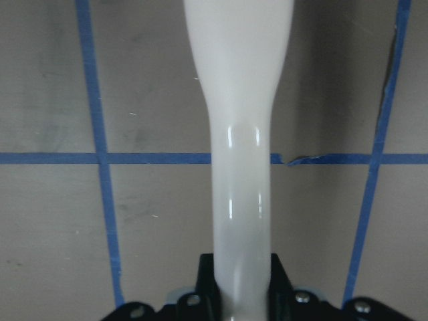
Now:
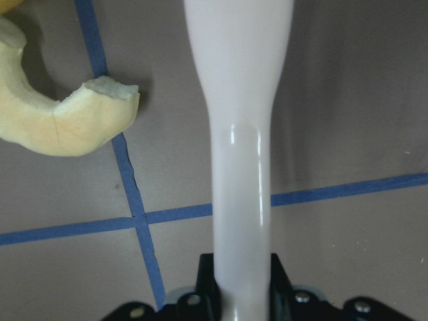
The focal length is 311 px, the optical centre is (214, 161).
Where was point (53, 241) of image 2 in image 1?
out of view
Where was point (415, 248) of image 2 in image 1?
[67, 220]
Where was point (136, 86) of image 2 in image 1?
out of view
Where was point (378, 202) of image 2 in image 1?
[24, 173]
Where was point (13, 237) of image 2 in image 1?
out of view
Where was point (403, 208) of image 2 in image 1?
[47, 182]
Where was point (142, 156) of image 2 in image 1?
out of view
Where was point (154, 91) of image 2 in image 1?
out of view
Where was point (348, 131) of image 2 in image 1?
out of view
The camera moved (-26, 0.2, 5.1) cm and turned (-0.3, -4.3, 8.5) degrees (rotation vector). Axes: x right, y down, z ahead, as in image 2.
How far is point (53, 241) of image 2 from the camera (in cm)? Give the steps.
In image 1: out of view, so can't triangulate
Depth by eye ~ 23.4 cm
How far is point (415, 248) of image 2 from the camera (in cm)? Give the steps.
In image 1: (67, 220)
Lens distortion: small
Without the rotation = (67, 220) rotated by (0.3, 4.3, -8.5) degrees = (104, 235)
Disparity in x = 104 - 415 = -311 px
Pixels from centre = 104 - 214 = -110 px
Depth = (focal length * move right - pixels from centre * move ahead) / disparity = (311 * (-26) - (-110) * 5.1) / (-311) = (-8086 - (-561)) / (-311) = -7525 / (-311) = 24.2 cm
